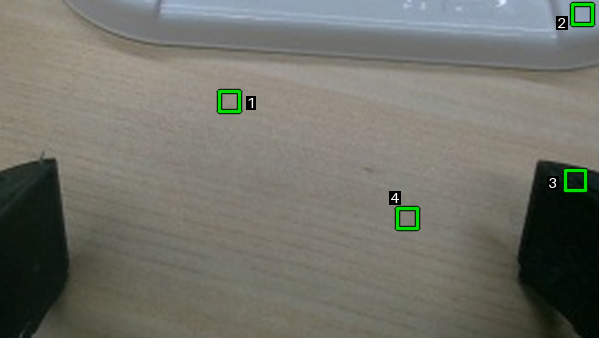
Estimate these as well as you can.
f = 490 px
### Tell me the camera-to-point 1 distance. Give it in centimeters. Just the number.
11.4

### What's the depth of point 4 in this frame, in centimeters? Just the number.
10.6

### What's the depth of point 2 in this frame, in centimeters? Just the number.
11.9

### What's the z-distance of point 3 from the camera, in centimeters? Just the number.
8.1

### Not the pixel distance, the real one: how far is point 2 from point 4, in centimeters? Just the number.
6.5

